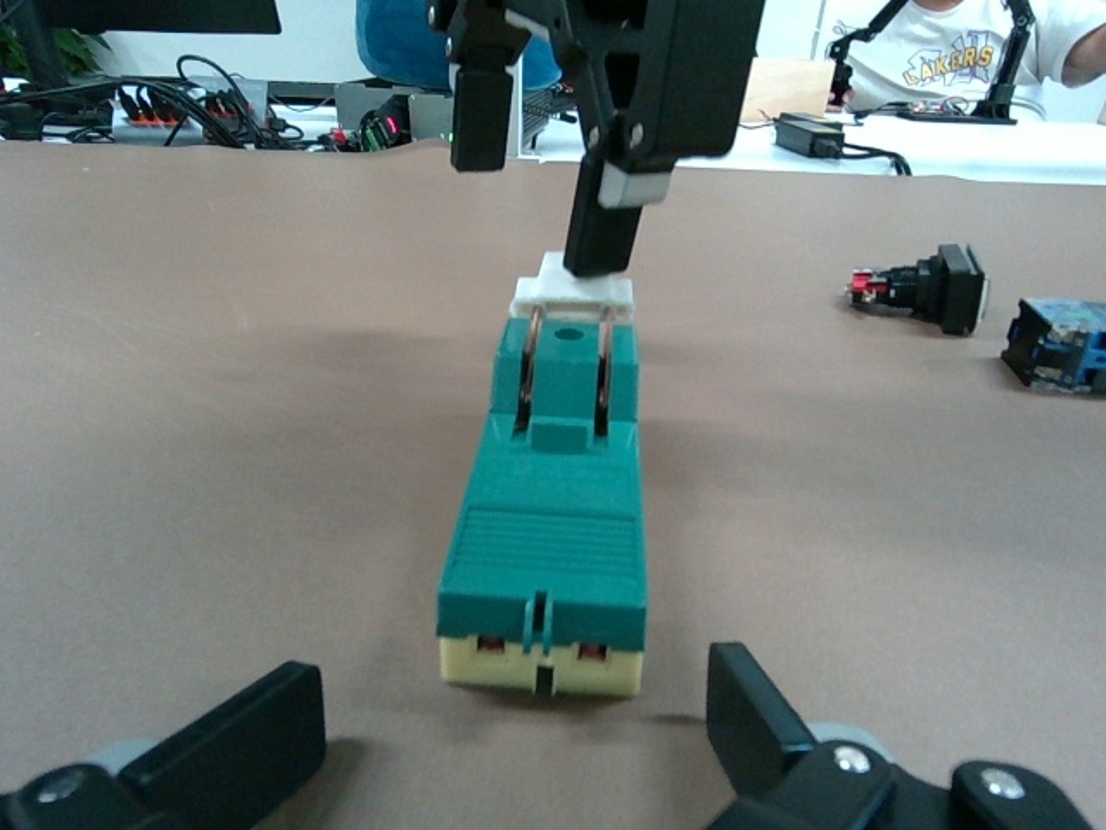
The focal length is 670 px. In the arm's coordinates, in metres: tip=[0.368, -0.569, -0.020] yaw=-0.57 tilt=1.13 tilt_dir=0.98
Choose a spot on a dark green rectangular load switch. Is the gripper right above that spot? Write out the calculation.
Dark green rectangular load switch: pixel (550, 521)
Going straight down, the gripper lands at: (516, 675)
Offset right in the image ≈ 0.007 m
Offset up in the image ≈ 0.008 m
Image right, in the arm's axes = (cos(yaw), sin(yaw)) = (cos(-0.57), sin(-0.57)) = (0.842, -0.540)
Image up, in the arm's axes = (-sin(yaw), cos(yaw)) = (0.540, 0.842)
Move = offset right × image right + offset up × image up = 0.007 × (0.842, -0.540) + 0.008 × (0.540, 0.842) = (0.010, 0.003) m
New position = tip + move = (0.368, -0.569) + (0.010, 0.003) = (0.378, -0.566) m
Distance to move = √(0.010² + 0.003²) = 0.010 m
Lined up (within 0.02 m)? 0.010 < 0.02, so yes
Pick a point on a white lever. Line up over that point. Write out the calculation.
White lever: pixel (574, 291)
Going straight down, the gripper lands at: (516, 675)
Offset right in the image ≈ 0.013 m
Offset up in the image ≈ 0.101 m
Image right, in the arm's axes = (cos(yaw), sin(yaw)) = (cos(-0.57), sin(-0.57)) = (0.842, -0.540)
Image up, in the arm's axes = (-sin(yaw), cos(yaw)) = (0.540, 0.842)
Move = offset right × image right + offset up × image up = 0.013 × (0.842, -0.540) + 0.101 × (0.540, 0.842) = (0.065, 0.078) m
New position = tip + move = (0.368, -0.569) + (0.065, 0.078) = (0.433, -0.491) m
Distance to move = √(0.065² + 0.078²) = 0.102 m
Lined up to begin with (within 0.02 m)? 0.102 ≥ 0.02, so no
